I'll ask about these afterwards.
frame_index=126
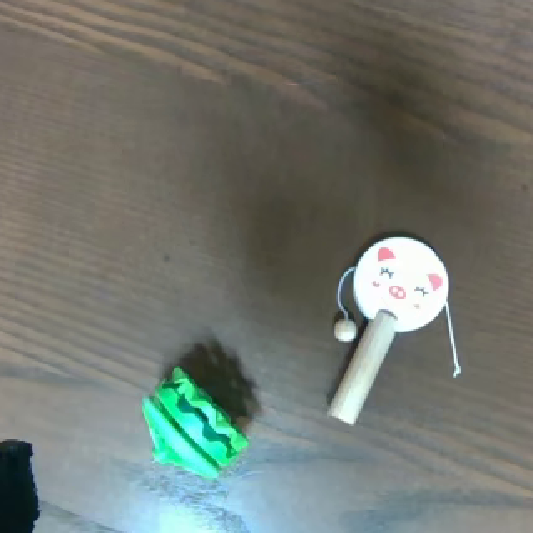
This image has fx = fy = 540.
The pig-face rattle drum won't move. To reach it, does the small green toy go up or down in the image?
up
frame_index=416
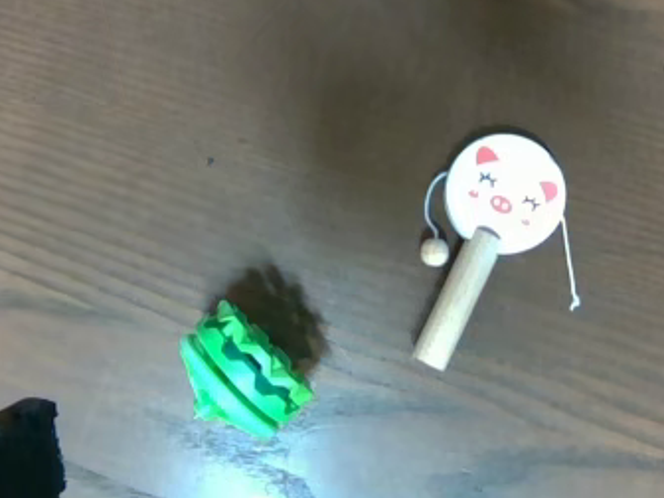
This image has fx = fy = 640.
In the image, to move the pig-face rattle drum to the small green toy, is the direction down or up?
down
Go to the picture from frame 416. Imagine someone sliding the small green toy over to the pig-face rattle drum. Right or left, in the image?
right
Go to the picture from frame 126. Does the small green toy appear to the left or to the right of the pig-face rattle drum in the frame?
left
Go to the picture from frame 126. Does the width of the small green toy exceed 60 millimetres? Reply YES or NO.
NO
